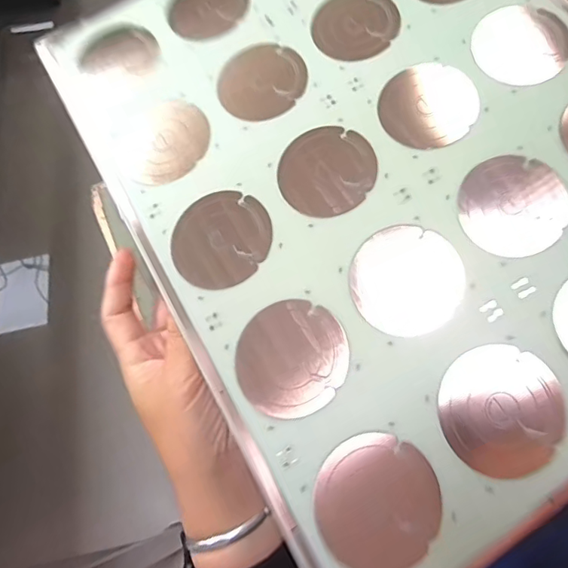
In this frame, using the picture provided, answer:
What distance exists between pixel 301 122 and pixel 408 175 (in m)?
0.084

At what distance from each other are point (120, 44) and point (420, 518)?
381mm

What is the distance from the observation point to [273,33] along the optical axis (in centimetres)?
35.8

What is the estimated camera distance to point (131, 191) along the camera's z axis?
1.156 ft

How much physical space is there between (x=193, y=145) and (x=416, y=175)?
154 mm

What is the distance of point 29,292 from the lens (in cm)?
103.2

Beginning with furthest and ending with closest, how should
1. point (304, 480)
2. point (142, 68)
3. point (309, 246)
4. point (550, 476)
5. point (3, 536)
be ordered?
point (3, 536) > point (142, 68) > point (309, 246) > point (304, 480) > point (550, 476)

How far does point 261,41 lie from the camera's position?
1.179 feet

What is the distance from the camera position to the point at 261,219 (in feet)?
1.067

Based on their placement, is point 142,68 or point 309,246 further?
point 142,68

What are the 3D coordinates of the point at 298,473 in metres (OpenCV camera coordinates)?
(0.011, 0.098, 0.286)

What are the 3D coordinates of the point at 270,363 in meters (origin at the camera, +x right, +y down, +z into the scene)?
(-0.005, 0.043, 0.303)

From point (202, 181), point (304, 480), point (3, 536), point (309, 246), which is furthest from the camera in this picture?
point (3, 536)

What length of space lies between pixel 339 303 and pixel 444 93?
15.4 cm

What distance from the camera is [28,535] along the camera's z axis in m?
0.945

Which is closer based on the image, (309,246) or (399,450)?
(399,450)

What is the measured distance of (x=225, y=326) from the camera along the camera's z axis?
1.038 ft

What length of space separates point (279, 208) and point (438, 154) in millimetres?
107

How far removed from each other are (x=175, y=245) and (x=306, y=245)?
0.280 feet

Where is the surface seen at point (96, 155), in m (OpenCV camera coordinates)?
(-0.124, -0.091, 0.365)

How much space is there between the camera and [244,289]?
319 mm

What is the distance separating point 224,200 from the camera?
0.336 m
